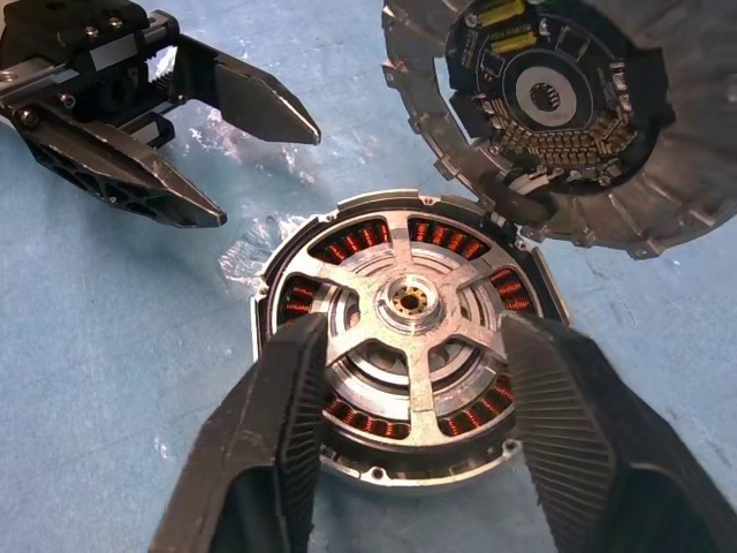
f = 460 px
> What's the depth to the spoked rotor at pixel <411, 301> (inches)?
That's 5.5 in.
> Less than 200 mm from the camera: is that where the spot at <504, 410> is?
yes
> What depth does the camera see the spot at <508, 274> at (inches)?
It's about 5.7 in away.
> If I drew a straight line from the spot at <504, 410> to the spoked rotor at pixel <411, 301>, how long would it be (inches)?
It comes to 1.6 in.
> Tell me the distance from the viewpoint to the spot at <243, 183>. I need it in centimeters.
About 21.2 cm.
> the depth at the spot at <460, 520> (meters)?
The depth is 0.135 m.
